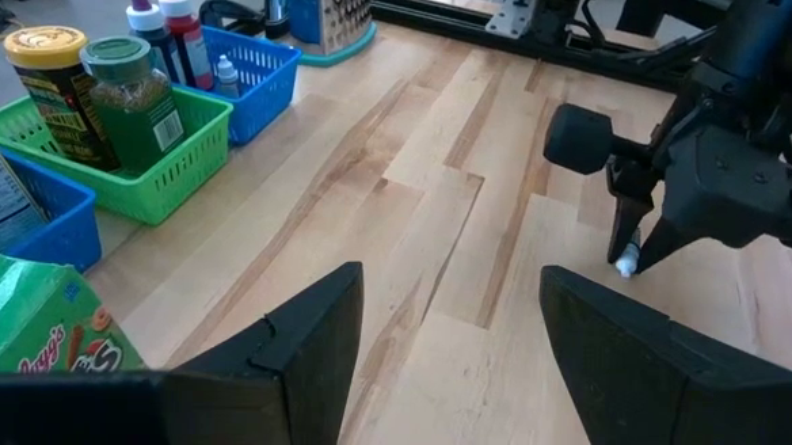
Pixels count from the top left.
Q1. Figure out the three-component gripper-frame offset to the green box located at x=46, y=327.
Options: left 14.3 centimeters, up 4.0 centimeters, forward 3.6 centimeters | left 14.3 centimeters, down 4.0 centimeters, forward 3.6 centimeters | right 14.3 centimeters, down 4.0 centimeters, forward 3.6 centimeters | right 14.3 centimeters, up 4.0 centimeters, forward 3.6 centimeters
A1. left 14.3 centimeters, down 4.0 centimeters, forward 3.6 centimeters

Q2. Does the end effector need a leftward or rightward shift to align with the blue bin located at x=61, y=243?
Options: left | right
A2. left

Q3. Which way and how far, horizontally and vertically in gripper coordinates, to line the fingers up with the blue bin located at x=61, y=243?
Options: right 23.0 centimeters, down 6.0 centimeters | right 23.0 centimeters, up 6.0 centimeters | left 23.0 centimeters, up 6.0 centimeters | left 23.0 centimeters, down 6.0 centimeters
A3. left 23.0 centimeters, down 6.0 centimeters

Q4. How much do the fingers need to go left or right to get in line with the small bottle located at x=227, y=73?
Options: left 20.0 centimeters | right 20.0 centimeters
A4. left 20.0 centimeters

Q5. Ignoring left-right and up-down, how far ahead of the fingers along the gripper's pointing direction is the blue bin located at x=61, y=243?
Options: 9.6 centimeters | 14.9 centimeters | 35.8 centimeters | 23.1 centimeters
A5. 14.9 centimeters

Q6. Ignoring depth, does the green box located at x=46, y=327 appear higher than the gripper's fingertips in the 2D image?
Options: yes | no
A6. no

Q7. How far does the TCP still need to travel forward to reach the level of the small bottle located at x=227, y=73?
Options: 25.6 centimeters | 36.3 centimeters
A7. 36.3 centimeters

